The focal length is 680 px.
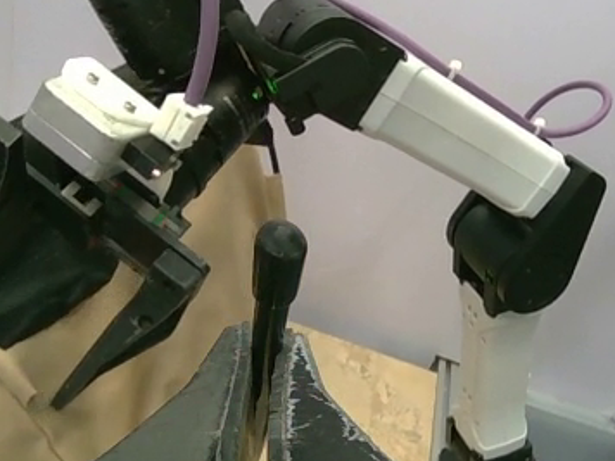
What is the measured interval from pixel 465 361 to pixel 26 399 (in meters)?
0.405

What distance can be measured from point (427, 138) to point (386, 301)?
0.597 metres

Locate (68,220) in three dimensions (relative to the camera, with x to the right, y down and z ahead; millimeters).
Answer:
(-131, -6, 366)

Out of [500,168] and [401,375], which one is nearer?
[500,168]

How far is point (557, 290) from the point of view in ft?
1.776

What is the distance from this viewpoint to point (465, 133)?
0.450 metres

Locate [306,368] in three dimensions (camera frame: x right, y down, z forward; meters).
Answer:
(0.000, 0.024, 0.115)

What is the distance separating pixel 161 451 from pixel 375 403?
86.5cm

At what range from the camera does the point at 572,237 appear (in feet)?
1.686

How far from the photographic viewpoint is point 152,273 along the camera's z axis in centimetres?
31.9

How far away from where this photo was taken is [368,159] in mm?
926

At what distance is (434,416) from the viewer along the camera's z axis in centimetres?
91.8

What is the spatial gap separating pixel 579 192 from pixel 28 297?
1.254 feet

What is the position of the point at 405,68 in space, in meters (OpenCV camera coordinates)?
(0.059, -0.098, 0.407)

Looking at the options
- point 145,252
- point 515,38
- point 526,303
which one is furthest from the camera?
point 515,38

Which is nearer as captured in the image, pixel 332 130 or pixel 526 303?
pixel 526 303

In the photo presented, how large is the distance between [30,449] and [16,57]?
0.786 metres

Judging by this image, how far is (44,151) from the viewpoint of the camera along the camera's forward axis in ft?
1.116

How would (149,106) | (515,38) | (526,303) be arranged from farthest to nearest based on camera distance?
(515,38) → (526,303) → (149,106)

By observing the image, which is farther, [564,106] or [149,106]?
[564,106]

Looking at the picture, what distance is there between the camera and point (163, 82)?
361mm

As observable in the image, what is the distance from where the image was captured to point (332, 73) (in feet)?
1.233

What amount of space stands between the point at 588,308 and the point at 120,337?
772 millimetres
